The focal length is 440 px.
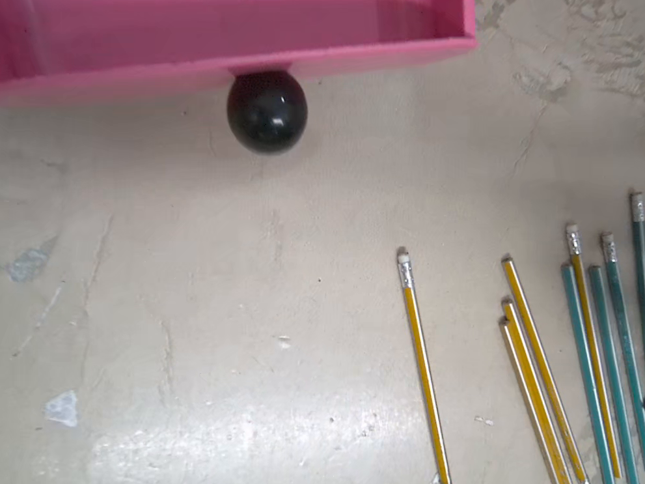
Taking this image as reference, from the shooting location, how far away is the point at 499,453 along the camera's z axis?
0.286 meters

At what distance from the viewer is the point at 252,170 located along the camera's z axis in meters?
0.241

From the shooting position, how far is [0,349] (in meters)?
0.215

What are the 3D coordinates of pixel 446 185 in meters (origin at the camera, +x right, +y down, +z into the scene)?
(0.077, -0.032, 0.269)

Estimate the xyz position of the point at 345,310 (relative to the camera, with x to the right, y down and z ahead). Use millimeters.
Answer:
(14, 38, 256)

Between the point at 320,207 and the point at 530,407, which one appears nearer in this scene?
the point at 320,207

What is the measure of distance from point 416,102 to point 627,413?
27.3 centimetres

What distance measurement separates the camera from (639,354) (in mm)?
316

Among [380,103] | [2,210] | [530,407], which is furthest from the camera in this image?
[530,407]

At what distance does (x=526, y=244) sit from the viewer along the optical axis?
0.286 metres

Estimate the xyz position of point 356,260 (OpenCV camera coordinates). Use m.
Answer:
(0.020, 0.011, 0.257)

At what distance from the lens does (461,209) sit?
0.272 metres

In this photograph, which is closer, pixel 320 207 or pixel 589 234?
pixel 320 207

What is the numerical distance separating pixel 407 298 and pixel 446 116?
107 millimetres

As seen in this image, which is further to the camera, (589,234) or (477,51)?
(589,234)

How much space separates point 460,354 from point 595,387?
0.114 m

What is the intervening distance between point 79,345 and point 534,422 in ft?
0.935

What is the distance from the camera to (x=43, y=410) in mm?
220

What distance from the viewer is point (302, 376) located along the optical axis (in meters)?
0.251

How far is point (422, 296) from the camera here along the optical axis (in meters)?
0.268

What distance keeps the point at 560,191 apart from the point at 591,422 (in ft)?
0.531

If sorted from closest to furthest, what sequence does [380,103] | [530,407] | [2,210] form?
[2,210], [380,103], [530,407]

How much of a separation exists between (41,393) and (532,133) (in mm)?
315
